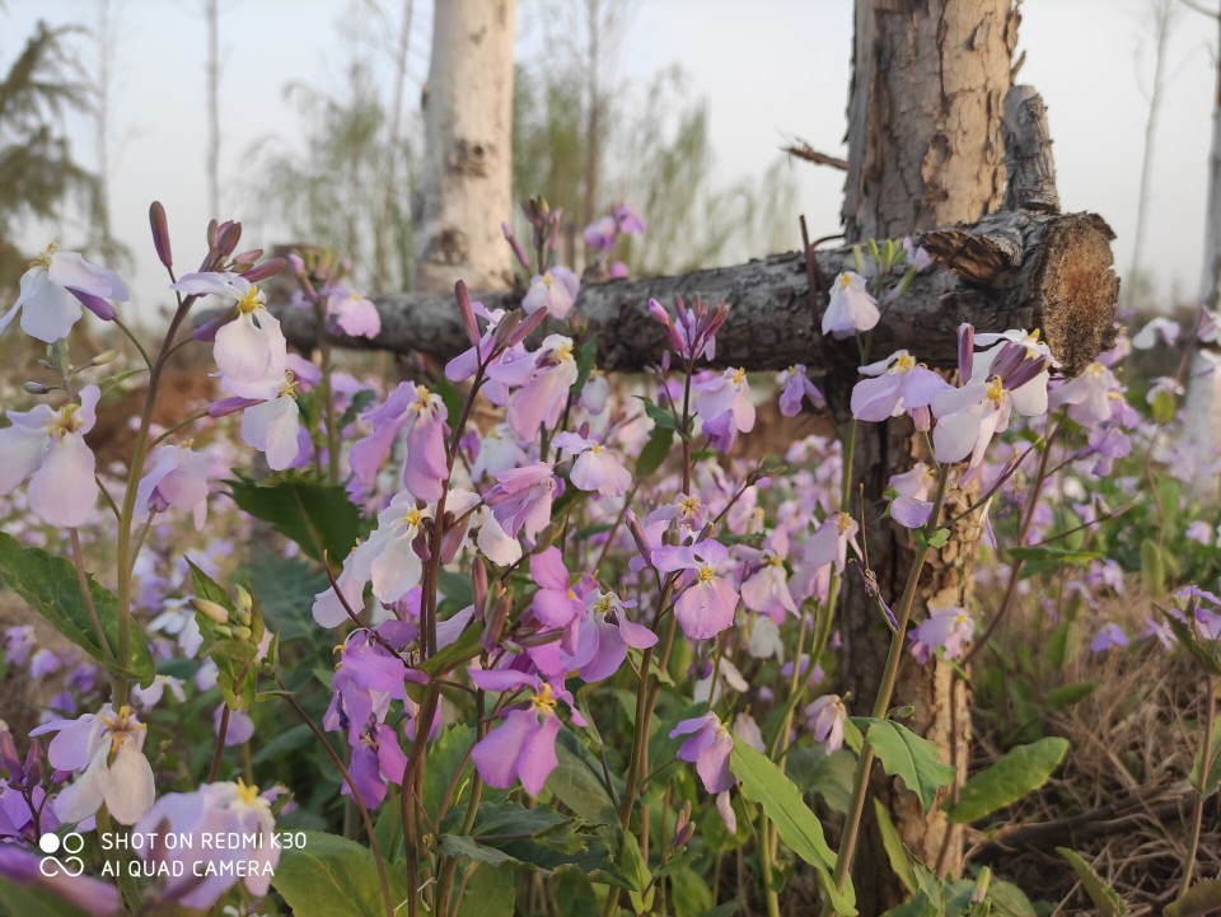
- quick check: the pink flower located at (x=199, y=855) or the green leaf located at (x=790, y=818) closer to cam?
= pink flower
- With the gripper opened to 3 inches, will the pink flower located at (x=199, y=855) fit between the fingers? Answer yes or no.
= yes
